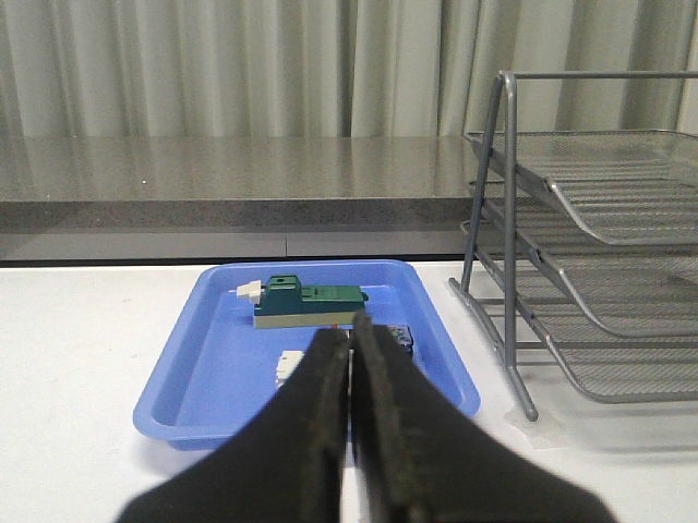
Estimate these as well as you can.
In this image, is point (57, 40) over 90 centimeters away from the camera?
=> yes
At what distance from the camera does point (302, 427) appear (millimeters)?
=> That's 78 millimeters.
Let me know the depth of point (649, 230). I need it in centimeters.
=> 39.8 centimeters.
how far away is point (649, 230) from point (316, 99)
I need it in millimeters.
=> ~982 millimeters
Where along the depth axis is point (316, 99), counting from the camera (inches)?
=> I'd estimate 50.2 inches.
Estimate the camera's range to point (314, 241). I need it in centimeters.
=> The depth is 75.7 centimeters.
